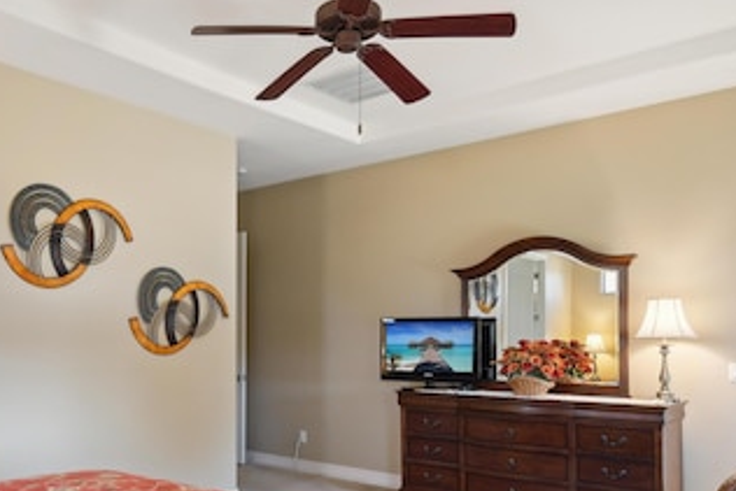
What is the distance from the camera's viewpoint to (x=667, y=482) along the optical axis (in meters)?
4.23

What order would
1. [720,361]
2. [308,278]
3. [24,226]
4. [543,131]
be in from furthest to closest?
[308,278] → [543,131] → [720,361] → [24,226]

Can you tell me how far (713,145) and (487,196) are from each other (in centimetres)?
149

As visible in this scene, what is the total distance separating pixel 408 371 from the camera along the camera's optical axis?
565 centimetres

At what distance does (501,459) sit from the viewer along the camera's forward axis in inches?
185

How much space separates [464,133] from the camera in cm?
546

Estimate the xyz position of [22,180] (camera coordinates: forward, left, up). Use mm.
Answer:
(3749, 1978, 375)

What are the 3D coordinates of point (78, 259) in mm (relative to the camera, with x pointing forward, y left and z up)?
(3977, 1765, -82)

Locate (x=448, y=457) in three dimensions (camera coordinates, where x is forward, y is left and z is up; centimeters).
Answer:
(493, -57, -154)

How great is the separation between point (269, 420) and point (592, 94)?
4030 mm

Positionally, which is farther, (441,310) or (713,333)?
(441,310)

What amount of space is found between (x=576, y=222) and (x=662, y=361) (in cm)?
113

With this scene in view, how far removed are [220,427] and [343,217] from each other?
2.37m

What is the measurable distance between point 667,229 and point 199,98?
316cm

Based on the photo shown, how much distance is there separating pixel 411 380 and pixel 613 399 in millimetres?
1611

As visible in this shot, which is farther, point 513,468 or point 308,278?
point 308,278

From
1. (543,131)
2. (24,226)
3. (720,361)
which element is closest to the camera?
(24,226)

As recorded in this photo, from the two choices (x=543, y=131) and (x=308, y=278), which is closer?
(x=543, y=131)

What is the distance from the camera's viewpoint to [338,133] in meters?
5.39

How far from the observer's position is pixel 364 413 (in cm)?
602

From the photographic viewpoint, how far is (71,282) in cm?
391

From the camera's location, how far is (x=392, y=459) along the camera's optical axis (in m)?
5.82

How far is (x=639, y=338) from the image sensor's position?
4.85 meters
